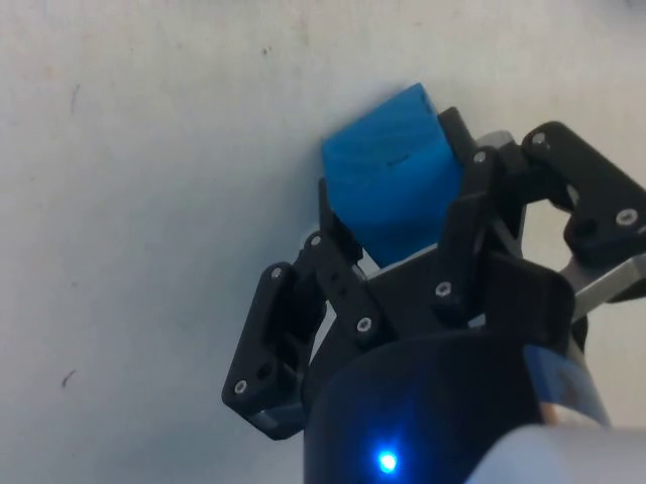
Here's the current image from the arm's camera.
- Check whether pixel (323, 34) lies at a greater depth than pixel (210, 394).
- no
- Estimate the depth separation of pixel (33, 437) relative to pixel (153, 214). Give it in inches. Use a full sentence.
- Depth-wise, pixel (33, 437) exceeds pixel (153, 214) by 3.5 inches.
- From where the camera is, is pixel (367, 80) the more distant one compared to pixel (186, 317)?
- no
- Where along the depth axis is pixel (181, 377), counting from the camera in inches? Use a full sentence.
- Pixel (181, 377) sits 14.2 inches from the camera.
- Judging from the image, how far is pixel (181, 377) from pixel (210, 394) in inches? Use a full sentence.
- The actual distance between pixel (181, 377) and pixel (210, 394) is close to 0.9 inches.
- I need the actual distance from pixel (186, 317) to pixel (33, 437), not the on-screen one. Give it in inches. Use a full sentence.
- Pixel (33, 437) lies at a distance from pixel (186, 317) of about 5.5 inches.
